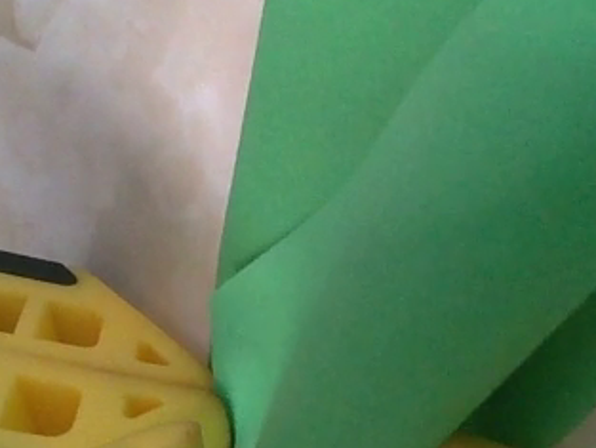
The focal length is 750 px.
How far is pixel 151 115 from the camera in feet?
0.434

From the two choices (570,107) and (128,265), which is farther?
(128,265)

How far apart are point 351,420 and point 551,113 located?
43 mm

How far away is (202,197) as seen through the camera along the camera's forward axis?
126 millimetres

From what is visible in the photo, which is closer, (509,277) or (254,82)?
(509,277)

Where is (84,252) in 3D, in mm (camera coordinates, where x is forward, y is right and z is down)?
(156, -44, 6)

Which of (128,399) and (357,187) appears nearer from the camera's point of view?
(357,187)

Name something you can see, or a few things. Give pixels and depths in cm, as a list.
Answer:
- paper (545, 134): 6.4 cm

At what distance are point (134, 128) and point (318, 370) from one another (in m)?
0.066

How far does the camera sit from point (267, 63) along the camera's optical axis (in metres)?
0.108

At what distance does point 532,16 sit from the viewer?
0.064 meters

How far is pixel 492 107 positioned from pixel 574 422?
1.54 inches

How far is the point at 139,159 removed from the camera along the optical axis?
13.7 centimetres

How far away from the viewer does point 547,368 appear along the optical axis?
0.278 ft

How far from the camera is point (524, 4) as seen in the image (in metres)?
0.065

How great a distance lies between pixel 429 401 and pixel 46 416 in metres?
0.063

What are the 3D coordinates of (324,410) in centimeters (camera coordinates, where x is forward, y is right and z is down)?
(9.0, 0.3, 2.2)

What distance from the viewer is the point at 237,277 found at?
116 millimetres
